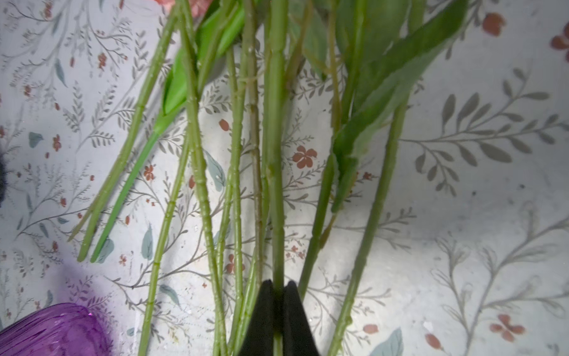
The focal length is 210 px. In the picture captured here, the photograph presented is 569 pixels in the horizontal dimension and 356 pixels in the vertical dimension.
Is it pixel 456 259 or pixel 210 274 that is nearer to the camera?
pixel 456 259

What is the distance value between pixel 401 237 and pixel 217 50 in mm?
141

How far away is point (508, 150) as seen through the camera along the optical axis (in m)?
0.10

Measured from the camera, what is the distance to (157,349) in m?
0.19

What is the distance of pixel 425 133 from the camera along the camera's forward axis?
0.370ft

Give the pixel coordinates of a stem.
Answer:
(275, 152)

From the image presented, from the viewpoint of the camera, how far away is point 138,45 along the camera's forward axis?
0.18m

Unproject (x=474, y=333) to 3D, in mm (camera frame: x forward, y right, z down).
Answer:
(112, 96, 73)

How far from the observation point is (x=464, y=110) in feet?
0.35

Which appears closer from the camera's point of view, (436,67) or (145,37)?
(436,67)

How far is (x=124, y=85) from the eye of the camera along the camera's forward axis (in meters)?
0.19

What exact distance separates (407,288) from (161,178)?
0.624 feet

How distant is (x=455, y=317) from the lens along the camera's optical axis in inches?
4.48

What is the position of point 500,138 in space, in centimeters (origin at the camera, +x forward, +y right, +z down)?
(10.3, 10.2, -1.8)

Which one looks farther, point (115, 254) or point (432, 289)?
point (115, 254)

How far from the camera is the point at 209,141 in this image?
0.16 m

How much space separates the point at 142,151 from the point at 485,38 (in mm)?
229

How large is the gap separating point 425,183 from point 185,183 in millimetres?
164
